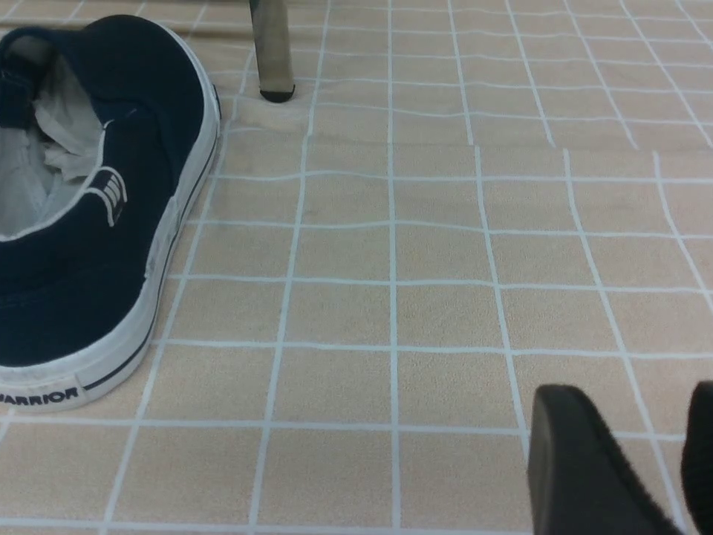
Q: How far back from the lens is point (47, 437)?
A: About 26.0 cm
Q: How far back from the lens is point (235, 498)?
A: About 24.2 cm
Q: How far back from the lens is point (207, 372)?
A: About 28.3 cm
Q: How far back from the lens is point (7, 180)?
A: About 30.2 cm
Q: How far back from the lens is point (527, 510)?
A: About 24.0 cm
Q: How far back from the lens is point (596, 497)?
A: About 8.3 cm
